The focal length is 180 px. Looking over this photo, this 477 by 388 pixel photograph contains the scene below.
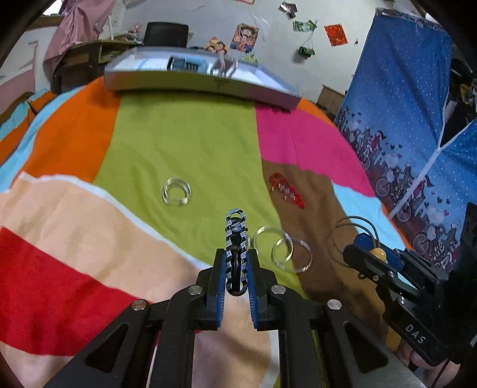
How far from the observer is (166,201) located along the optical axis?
179 mm

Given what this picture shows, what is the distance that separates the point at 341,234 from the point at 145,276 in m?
0.23

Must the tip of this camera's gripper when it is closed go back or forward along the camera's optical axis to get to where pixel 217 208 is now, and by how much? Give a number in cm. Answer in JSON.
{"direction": "forward", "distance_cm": 6.6}

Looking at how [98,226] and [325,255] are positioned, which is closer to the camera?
[98,226]

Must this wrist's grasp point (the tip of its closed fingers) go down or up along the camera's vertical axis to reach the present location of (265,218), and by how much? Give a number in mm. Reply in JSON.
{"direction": "up", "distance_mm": 22}

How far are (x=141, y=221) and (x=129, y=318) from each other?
0.11m

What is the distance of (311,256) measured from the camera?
0.18 meters

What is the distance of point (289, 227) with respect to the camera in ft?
0.68

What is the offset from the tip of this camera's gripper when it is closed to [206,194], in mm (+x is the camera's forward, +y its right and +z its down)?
(72, -32, -50)

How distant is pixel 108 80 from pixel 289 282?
0.34m

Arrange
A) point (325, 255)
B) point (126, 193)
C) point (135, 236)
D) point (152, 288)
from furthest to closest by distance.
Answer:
point (325, 255)
point (126, 193)
point (135, 236)
point (152, 288)

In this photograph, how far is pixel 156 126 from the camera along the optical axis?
0.700 ft

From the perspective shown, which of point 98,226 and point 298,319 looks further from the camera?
point 98,226

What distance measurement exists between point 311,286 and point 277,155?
188 millimetres

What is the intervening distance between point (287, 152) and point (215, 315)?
0.841 feet

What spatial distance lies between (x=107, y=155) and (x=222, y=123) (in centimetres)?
16.3

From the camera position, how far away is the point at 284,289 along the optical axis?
80 millimetres

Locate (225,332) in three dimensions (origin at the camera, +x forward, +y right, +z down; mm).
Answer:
(105, -7, 86)

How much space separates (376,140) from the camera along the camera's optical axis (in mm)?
724

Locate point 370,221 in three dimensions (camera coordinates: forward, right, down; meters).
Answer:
(0.260, 0.239, 0.023)

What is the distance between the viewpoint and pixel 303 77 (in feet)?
5.70

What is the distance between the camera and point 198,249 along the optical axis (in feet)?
0.53

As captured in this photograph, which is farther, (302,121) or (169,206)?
(302,121)

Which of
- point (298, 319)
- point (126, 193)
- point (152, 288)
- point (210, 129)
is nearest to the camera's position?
point (298, 319)

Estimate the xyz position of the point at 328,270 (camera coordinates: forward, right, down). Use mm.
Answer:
(171, 99, 67)

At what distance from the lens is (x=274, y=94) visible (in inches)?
10.34

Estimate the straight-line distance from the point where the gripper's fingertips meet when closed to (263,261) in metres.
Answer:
0.06
